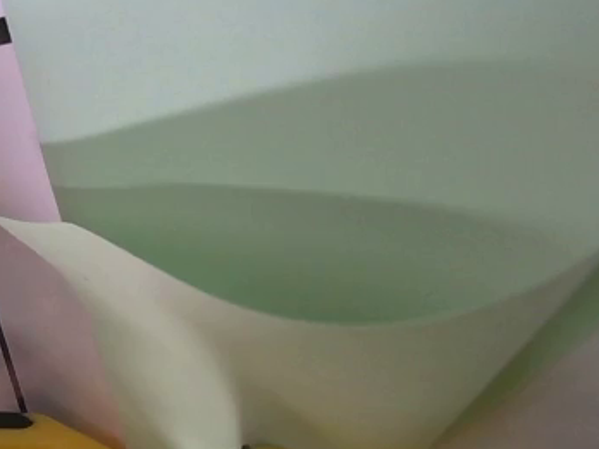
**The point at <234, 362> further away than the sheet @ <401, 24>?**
Yes

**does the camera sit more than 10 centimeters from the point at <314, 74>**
No

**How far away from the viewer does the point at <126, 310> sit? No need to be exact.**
10 centimeters

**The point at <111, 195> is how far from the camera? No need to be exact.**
10 centimeters

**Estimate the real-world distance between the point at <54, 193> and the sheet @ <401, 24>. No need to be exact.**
7 centimeters

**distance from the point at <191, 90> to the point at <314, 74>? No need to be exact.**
2 centimeters

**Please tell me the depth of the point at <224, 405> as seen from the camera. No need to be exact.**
9 centimeters

